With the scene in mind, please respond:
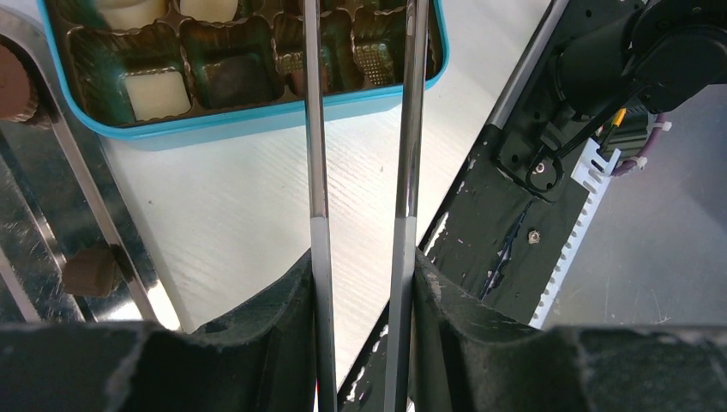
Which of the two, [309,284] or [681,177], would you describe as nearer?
[309,284]

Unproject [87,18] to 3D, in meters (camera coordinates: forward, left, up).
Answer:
(0.173, 0.133, 0.089)

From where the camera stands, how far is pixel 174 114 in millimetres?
191

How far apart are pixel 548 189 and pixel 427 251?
112 millimetres

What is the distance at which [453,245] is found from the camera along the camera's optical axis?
275 mm

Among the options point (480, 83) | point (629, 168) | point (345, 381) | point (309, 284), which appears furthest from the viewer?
point (629, 168)

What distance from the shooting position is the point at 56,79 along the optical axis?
18.5cm

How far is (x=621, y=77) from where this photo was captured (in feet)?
0.765

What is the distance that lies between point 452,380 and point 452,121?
9.14 inches

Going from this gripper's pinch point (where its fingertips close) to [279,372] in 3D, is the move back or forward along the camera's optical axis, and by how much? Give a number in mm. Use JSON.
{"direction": "back", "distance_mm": 79}

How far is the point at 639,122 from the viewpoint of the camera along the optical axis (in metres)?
0.331

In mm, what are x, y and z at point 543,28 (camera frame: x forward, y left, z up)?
(296, -140, 144)

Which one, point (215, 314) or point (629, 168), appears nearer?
point (215, 314)

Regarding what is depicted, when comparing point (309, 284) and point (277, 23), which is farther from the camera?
point (277, 23)

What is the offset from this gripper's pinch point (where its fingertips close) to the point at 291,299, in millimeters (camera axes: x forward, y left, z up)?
(-58, 17, -4)

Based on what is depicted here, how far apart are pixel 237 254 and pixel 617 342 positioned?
22.0 centimetres

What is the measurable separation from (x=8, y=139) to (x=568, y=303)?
1.287 ft

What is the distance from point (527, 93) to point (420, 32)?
0.683 ft

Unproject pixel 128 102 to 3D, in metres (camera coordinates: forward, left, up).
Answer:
(0.188, 0.124, 0.054)

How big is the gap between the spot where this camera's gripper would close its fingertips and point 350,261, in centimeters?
10.4

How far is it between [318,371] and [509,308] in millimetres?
218

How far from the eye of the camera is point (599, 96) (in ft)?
0.859

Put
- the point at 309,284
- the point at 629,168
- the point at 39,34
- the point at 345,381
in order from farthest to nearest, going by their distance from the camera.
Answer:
the point at 629,168
the point at 345,381
the point at 39,34
the point at 309,284

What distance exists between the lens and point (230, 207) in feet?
0.735

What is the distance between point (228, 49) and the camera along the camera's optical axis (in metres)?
0.207

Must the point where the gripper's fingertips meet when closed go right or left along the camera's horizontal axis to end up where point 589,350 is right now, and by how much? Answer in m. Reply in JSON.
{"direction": "right", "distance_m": 0.022}

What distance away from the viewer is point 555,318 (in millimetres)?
308
